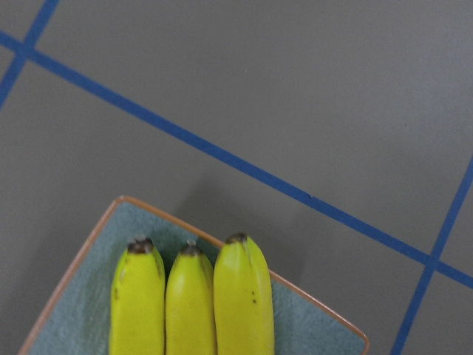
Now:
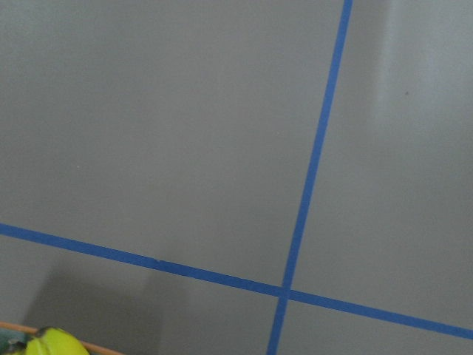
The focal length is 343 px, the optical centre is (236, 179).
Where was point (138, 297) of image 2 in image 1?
[283, 230]
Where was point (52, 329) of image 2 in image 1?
[248, 237]
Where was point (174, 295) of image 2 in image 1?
[320, 236]
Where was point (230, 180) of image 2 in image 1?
[401, 128]
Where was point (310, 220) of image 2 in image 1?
out of view
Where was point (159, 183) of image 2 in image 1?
[328, 112]
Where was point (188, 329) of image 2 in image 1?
[327, 276]
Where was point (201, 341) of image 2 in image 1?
[338, 291]
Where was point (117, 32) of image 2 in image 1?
out of view
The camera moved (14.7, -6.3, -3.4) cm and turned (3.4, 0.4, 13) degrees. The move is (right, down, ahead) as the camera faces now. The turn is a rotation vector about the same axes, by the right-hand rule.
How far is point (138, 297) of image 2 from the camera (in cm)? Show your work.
Match in image 1: (283, 230)
Lens distortion: small
Corrected for the turn = (283, 230) rotated by (-3.4, -0.4, -13) degrees = (294, 239)
Shift in x = 294 - 138 = 156 px
Pixels from centre = 294 - 236 = 58 px
Depth = (focal length * move right - pixels from centre * move ahead) / shift = (343 * 14.7 - 58 * (-3.4)) / 156 = (5042.1 - (-197.2)) / 156 = 5239.3 / 156 = 33.6 cm
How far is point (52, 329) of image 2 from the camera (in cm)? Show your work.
Match in image 1: (248, 237)
Lens distortion: small
Corrected for the turn = (248, 237) rotated by (-3.4, -0.4, -13) degrees = (261, 254)
Shift in x = 261 - 52 = 209 px
Pixels from centre = 261 - 236 = 25 px
Depth = (focal length * move right - pixels from centre * move ahead) / shift = (343 * 14.7 - 25 * (-3.4)) / 209 = (5042.1 - (-85)) / 209 = 5127.1 / 209 = 24.5 cm
